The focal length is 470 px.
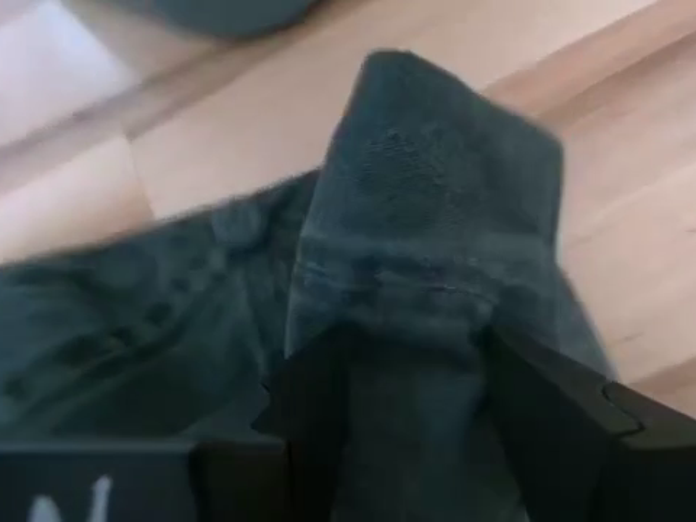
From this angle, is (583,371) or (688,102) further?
(688,102)

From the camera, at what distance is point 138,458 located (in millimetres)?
35

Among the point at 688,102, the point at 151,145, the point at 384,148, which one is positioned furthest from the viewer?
the point at 151,145

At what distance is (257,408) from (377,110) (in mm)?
63

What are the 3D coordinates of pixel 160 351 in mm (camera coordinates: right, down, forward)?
(-54, 26, 138)

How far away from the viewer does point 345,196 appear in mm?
96

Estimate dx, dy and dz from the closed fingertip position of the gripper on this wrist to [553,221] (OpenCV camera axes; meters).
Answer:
(0.034, -0.030, 0.006)

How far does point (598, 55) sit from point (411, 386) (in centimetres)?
10.5

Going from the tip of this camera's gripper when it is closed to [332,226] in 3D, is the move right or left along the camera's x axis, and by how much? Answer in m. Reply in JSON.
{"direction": "left", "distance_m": 0.020}

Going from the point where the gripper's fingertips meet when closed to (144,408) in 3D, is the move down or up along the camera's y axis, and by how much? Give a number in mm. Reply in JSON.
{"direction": "down", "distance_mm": 20}

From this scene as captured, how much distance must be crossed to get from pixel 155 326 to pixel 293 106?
0.257 ft

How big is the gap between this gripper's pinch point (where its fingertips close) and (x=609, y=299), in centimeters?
5.5

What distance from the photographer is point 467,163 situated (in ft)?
0.343

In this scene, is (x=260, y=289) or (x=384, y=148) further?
(x=260, y=289)

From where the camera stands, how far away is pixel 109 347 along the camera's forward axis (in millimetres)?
139

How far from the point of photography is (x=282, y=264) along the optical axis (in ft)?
0.434

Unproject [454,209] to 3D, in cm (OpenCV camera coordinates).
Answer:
(2.3, -1.1, 10.1)

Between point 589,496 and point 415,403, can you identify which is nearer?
point 589,496

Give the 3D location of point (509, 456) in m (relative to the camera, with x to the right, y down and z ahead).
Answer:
(0.031, 0.038, 0.088)

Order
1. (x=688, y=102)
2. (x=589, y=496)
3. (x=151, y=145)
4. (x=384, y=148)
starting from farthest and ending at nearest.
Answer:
1. (x=151, y=145)
2. (x=688, y=102)
3. (x=384, y=148)
4. (x=589, y=496)

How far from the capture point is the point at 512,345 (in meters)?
0.087

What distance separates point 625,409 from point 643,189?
0.268ft

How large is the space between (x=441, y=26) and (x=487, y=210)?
0.067 meters

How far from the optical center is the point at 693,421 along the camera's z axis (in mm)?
58

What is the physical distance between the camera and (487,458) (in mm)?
101

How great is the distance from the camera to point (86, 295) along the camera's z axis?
14.3 centimetres

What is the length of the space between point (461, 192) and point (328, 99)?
0.206 ft
